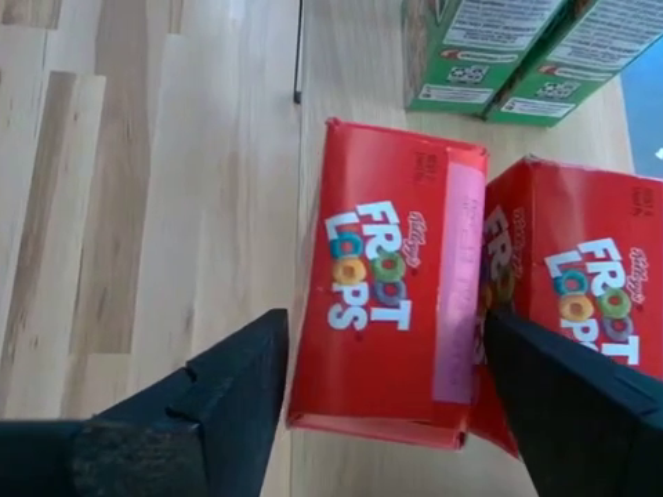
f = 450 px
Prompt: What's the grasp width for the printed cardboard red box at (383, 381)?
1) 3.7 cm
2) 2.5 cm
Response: 1

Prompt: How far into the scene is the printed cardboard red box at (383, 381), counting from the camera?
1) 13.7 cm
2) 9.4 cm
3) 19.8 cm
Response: 2

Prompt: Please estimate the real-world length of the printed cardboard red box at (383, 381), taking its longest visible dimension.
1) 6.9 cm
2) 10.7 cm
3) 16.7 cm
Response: 1

